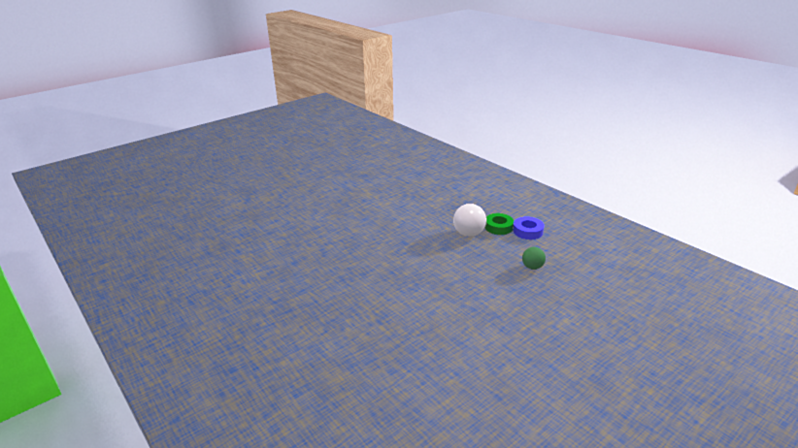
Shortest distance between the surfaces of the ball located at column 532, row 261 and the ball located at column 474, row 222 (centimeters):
10.7
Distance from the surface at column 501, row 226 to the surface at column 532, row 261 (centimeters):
14.3
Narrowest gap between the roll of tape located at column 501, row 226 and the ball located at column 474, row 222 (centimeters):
1.0
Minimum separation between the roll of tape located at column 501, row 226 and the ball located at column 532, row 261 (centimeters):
10.0
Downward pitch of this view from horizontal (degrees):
31
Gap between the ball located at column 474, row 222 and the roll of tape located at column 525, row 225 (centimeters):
6.1
